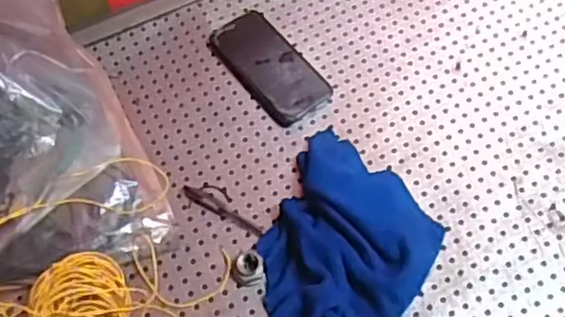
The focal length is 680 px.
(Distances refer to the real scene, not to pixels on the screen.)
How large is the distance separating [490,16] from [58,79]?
0.56 m

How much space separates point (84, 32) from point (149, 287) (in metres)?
0.39

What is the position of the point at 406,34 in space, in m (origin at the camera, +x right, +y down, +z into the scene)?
(0.165, -0.166, 0.904)

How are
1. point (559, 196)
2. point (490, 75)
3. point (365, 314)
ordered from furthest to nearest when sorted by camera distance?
point (490, 75) > point (559, 196) > point (365, 314)

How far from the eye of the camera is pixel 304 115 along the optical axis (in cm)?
83.9

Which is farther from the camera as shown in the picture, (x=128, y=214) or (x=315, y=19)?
(x=315, y=19)

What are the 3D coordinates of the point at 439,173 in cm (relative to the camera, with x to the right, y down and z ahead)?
(18.3, 1.7, 79.5)

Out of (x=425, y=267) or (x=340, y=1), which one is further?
(x=340, y=1)

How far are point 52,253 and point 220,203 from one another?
191 millimetres

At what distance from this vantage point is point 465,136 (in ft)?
2.69

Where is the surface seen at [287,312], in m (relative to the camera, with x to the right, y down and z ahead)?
(0.005, 0.158, 0.701)

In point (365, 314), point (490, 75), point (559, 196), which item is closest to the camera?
point (365, 314)

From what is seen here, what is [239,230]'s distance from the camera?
771 millimetres

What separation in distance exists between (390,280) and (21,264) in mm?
394

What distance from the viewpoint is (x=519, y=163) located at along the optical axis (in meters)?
0.79

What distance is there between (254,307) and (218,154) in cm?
19.8

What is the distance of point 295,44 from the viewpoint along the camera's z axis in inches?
35.24

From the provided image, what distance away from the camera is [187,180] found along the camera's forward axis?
2.639 ft

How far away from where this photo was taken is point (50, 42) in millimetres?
834

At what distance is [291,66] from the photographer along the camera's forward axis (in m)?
0.88

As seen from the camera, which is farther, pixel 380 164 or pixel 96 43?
pixel 96 43

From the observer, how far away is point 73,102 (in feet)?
2.72

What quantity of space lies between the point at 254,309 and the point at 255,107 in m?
0.26
